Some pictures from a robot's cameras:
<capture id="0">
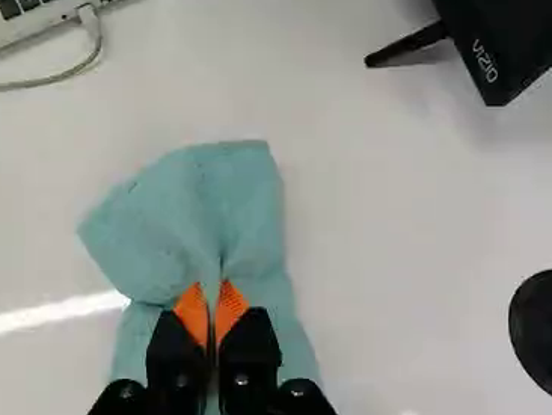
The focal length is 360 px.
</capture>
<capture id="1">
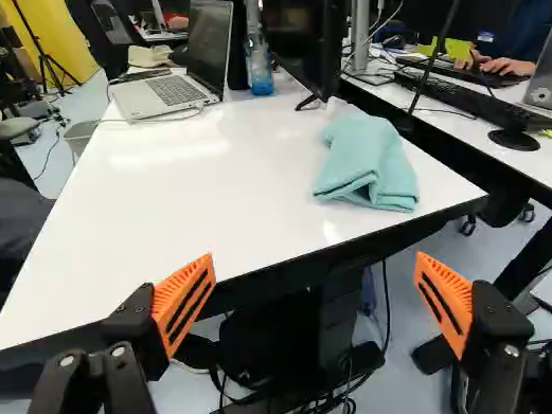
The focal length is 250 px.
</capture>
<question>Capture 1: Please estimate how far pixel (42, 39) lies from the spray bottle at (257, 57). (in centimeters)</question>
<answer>Approx. 444.7 centimetres</answer>
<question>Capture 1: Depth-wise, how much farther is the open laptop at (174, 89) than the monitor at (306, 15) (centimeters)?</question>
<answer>Approx. 22.7 centimetres</answer>
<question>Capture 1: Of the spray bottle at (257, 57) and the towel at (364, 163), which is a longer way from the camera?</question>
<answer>The spray bottle</answer>
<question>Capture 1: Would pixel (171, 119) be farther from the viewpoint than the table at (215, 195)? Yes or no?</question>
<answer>Yes</answer>
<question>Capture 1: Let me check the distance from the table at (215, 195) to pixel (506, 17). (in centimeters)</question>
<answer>Approx. 68.4 centimetres</answer>
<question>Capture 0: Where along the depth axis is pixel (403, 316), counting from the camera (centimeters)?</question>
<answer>Approx. 25.8 centimetres</answer>
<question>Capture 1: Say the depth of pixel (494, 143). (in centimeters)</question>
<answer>Approx. 43.5 centimetres</answer>
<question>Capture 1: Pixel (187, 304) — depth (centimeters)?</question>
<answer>Approx. 15.5 centimetres</answer>
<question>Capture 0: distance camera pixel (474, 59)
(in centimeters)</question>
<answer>Approx. 28.4 centimetres</answer>
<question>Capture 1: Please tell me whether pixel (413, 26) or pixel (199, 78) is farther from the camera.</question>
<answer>Pixel (199, 78)</answer>
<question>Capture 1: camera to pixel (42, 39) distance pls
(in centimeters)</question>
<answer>Approx. 353.6 centimetres</answer>
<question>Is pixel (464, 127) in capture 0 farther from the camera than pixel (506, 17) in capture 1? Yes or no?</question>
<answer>No</answer>
